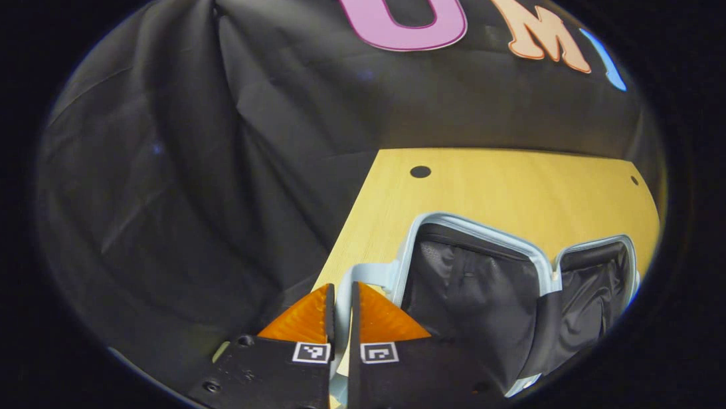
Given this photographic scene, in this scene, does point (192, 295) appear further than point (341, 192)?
No

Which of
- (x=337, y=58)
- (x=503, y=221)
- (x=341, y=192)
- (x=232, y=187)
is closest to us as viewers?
(x=503, y=221)

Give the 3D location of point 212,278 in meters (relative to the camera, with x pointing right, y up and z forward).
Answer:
(-0.427, -0.250, 0.466)

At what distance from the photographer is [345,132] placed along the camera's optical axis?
59.2cm

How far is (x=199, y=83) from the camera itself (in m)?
0.356

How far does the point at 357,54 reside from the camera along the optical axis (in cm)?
39.6

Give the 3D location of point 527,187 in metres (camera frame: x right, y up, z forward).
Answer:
(0.381, 0.041, 0.382)

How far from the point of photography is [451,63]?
0.351 meters

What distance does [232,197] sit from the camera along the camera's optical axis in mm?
535

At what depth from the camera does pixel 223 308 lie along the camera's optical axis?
48.8 centimetres

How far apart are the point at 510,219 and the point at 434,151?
1.048ft

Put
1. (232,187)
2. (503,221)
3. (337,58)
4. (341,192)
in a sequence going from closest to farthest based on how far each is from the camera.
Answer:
(503,221) → (337,58) → (232,187) → (341,192)

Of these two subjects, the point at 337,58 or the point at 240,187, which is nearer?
the point at 337,58

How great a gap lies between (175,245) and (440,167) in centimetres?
70.8

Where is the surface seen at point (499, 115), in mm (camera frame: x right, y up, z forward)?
(353, 249, 412)

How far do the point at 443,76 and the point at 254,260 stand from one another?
809 mm

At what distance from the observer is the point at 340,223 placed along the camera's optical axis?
2.807 feet

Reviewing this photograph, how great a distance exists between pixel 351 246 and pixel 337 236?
1.744 ft

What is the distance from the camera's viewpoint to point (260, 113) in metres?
0.535

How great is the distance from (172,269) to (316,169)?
0.565 meters

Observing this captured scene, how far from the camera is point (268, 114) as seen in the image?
54.2 cm

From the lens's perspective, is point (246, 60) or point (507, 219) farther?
point (246, 60)

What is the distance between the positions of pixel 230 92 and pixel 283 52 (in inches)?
8.35
